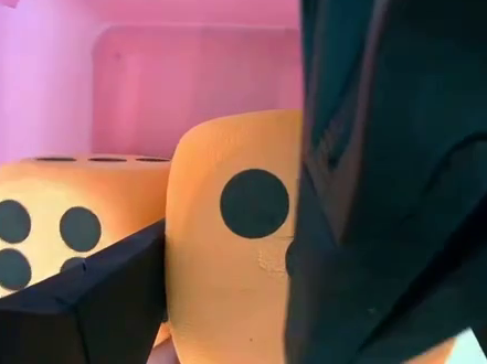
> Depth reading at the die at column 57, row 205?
About 0.099 metres from the camera.
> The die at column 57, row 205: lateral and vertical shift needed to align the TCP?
0.069 metres to the left and 0.012 metres up, roughly.
